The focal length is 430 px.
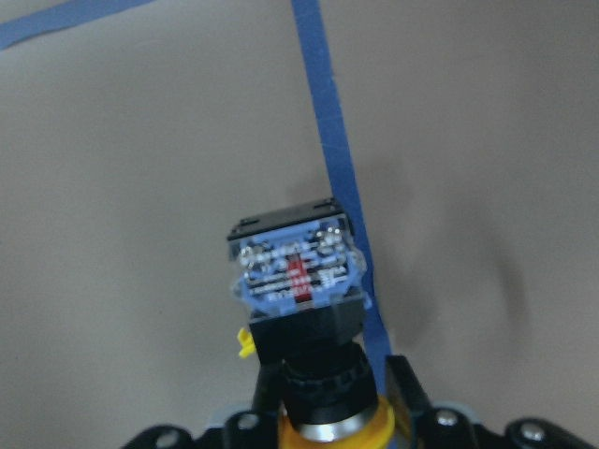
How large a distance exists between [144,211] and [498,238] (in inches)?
5.42

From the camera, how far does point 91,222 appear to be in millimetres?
180

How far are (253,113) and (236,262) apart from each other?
0.215 feet

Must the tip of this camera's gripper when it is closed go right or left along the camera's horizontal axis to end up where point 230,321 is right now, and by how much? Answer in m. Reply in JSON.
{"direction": "left", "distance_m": 0.041}

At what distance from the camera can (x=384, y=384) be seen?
0.173 m

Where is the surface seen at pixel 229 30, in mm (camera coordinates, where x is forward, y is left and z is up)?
(163, 27, 74)

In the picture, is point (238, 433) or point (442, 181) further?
point (442, 181)

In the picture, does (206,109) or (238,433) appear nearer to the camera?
(238,433)

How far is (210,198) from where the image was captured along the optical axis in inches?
6.78

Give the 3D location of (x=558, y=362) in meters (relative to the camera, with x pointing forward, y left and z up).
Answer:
(0.164, -0.097, -0.052)

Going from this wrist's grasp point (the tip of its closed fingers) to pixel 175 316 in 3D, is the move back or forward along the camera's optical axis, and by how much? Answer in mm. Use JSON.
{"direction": "forward", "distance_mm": 20}

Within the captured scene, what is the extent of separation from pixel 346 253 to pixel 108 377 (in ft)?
0.423

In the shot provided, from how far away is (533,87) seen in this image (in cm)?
15.2

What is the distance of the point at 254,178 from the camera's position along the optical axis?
169 millimetres

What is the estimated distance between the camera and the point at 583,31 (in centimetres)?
14.8

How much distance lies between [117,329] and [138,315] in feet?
0.039

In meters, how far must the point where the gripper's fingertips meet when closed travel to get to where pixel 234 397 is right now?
0.048

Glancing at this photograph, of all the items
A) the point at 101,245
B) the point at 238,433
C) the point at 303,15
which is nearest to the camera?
the point at 238,433

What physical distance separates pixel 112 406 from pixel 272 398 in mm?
101

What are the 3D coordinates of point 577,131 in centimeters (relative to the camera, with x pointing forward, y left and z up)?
(15.2, -9.8, 3.3)

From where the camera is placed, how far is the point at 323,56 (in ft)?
0.525

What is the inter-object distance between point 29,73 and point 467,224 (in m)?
0.183

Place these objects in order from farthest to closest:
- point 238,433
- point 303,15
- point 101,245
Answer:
point 101,245 → point 303,15 → point 238,433

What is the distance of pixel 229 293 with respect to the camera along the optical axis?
0.176 m

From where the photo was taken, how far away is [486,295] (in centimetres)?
16.4

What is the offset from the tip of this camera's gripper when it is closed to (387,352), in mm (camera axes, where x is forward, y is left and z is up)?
(11, -22, 8)

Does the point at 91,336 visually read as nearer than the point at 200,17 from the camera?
No
